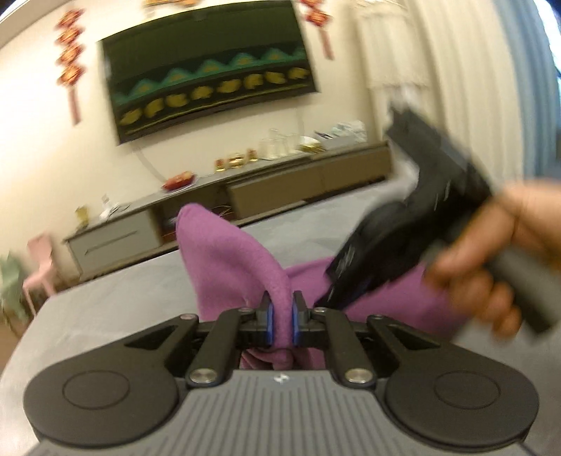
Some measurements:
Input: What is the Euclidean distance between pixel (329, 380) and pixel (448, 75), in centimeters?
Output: 210.1cm
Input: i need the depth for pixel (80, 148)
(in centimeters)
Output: 133.3cm
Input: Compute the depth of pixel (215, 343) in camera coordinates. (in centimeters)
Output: 7.9cm
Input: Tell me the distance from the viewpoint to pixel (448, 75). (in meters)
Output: 1.308m
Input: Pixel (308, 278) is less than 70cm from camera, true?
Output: yes
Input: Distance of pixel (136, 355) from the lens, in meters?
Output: 0.066m
